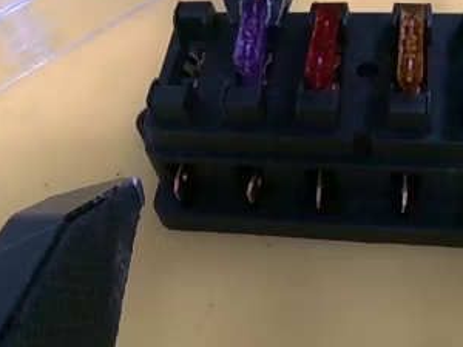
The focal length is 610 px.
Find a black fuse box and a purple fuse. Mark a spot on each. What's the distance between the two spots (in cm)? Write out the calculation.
Black fuse box: at (361, 159), depth ≈ 12.6 cm
Purple fuse: at (252, 36), depth ≈ 12.5 cm
Offset in the image plane ≈ 3.4 cm
Depth offset = 12.6 − 12.5 = 0.1 cm
Total distance = √(offset in the image plane² + depth offset²) = √(3.4² + 0.1²) = 3.4 cm
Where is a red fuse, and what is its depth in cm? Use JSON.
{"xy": [324, 43], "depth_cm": 12.7}
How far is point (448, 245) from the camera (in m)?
0.135
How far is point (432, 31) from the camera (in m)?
0.132
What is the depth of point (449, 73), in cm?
13.0
